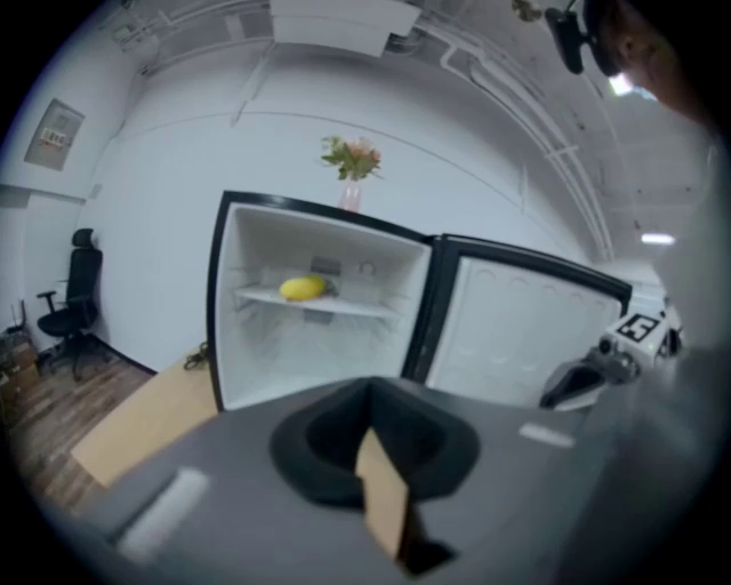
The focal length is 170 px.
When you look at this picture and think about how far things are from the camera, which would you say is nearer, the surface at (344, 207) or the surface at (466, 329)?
The surface at (466, 329).
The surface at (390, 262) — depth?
47.4 cm.
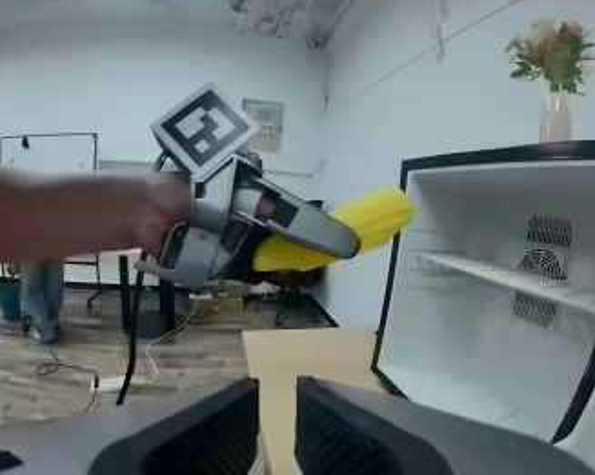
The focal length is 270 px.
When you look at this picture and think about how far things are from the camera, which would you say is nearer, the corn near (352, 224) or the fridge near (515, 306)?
The corn.
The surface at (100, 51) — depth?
220.5 cm.
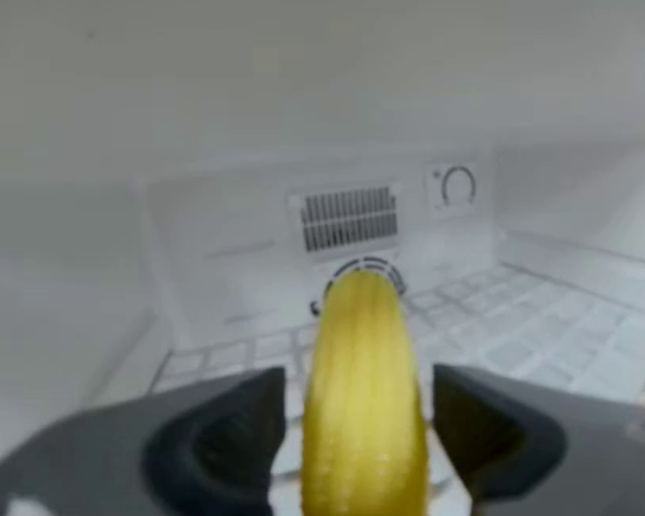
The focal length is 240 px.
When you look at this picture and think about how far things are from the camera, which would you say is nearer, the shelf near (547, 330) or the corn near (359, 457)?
The corn.
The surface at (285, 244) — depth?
20.0 cm.
